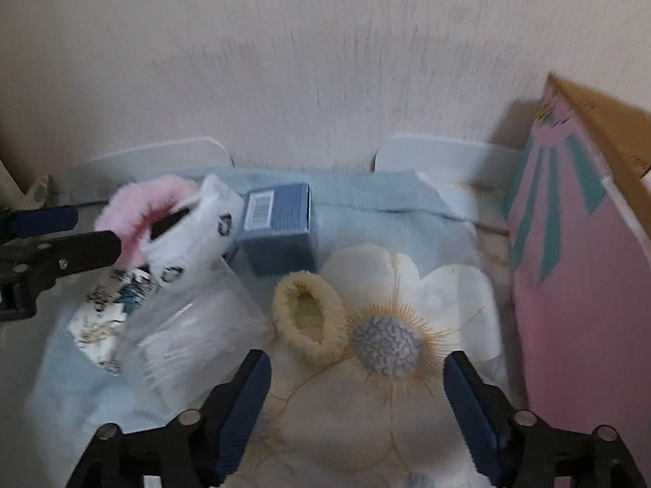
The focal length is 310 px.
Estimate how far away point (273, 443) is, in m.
0.123
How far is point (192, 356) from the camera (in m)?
0.145
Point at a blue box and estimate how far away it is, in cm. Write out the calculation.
Pixel: (277, 234)
Endpoints: (238, 233), (315, 226)
Span in pixels = sqrt((315 - 238)^2 + (233 - 226)^2) = 77 px
True span ≈ 3.8 cm
Depth = focal length * true span / span in pixels = 310 * 3.8 / 77 = 15.3 cm
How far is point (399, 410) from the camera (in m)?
0.130
